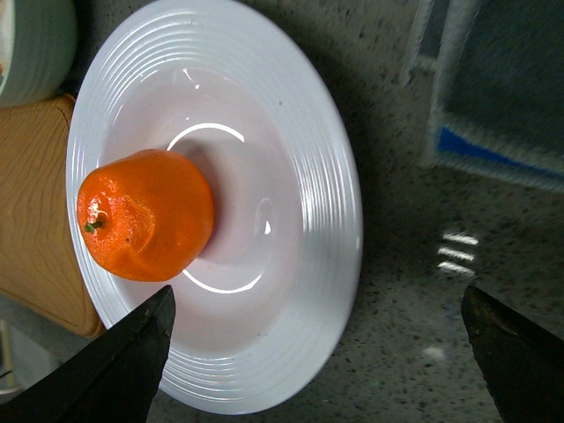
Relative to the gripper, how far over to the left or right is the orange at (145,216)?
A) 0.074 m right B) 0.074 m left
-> B
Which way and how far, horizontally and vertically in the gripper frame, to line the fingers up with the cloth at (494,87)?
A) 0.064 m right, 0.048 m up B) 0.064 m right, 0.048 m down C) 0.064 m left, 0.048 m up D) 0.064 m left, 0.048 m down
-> A
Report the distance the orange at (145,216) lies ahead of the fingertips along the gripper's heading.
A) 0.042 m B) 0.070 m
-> B
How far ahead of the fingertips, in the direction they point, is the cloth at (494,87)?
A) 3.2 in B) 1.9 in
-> B
